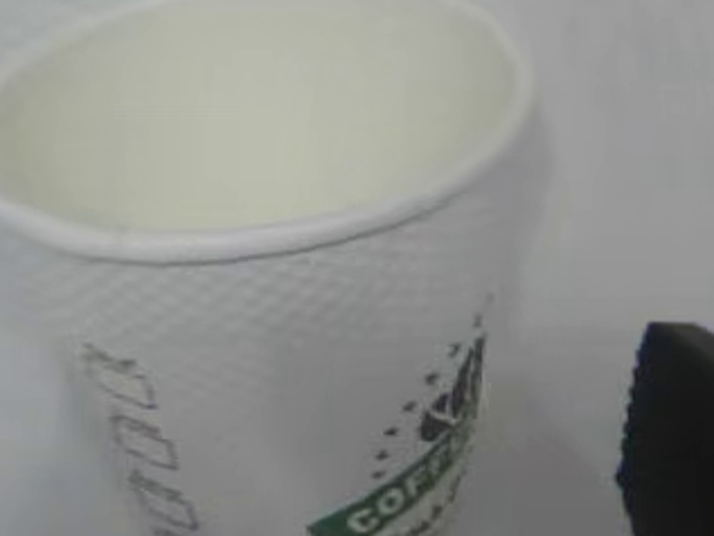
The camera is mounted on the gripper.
How far is it from the surface at (532, 264) over to the surface at (654, 25), in inches? Round it. 2 inches
So which is further, the surface at (215, 221) or the surface at (703, 503)? the surface at (215, 221)
Is the camera more than 2.2 inches away from the surface at (667, 465)? (yes/no) yes
